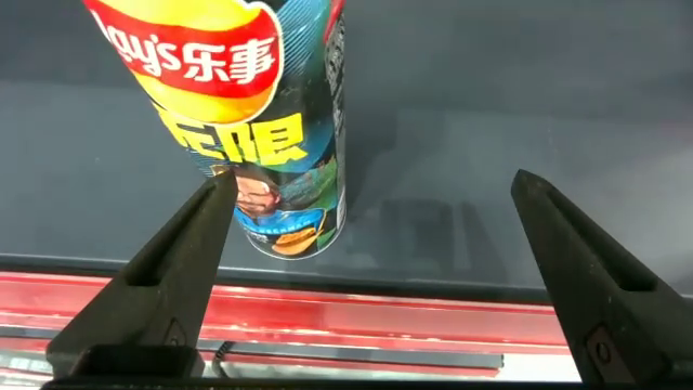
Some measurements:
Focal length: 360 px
Between the surface at <476, 349> and the green can located at <276, 130>, the object deeper in the scene is the surface at <476, 349>.
Measured from the camera, the surface at <330, 273> is 8.7 inches away.
Of the surface at <136, 23> and the surface at <517, 43>, the one sitting further away is the surface at <517, 43>.
